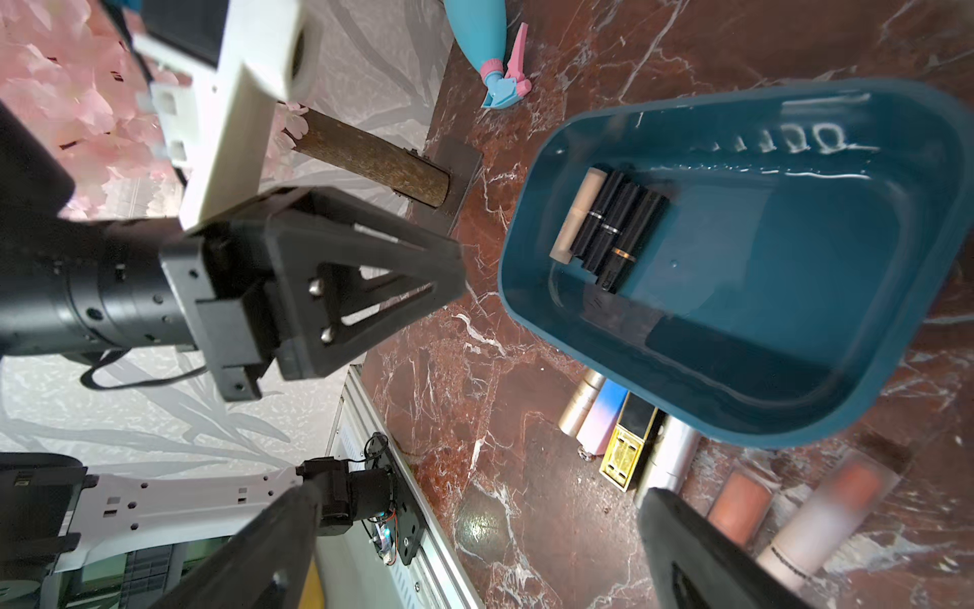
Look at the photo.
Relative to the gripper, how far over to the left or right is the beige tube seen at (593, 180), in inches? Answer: 4.1in to the right, more or less.
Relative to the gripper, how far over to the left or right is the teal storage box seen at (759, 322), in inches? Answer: 7.0in to the right, more or less.
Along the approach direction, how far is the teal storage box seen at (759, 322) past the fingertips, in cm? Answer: Still 12.7cm.
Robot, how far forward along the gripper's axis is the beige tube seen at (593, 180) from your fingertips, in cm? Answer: 26.0cm along the approach axis.
